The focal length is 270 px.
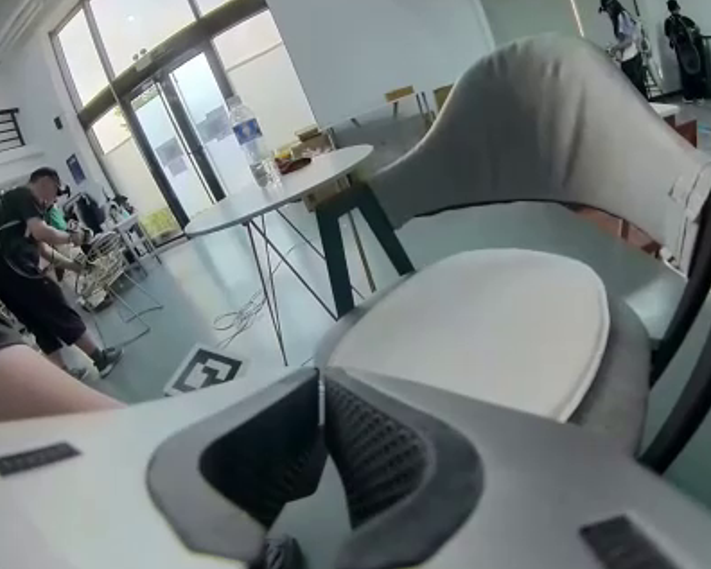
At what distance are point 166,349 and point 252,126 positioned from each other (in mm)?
1864

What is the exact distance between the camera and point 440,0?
2.062 metres

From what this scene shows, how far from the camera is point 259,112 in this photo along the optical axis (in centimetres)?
289.5

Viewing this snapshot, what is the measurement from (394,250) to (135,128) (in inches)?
176.01

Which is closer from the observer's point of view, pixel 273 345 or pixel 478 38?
pixel 273 345

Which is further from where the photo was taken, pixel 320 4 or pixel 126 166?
pixel 126 166

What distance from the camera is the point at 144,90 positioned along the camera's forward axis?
2.459 m

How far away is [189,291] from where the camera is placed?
90.52 inches

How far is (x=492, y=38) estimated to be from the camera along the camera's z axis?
234.4 centimetres

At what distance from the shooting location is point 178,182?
330.5cm

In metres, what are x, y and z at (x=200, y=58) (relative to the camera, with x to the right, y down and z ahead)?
(-1.980, -2.890, 2.376)

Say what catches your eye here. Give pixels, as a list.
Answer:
- cushion (491,323)

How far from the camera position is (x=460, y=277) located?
452mm

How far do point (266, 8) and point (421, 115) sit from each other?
2379 millimetres

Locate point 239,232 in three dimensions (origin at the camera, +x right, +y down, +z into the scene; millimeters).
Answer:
(-1459, -631, 3160)

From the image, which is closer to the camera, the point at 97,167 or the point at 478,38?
the point at 478,38

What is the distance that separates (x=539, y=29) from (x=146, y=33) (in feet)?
17.997

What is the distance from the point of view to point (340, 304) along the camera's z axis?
51.1cm
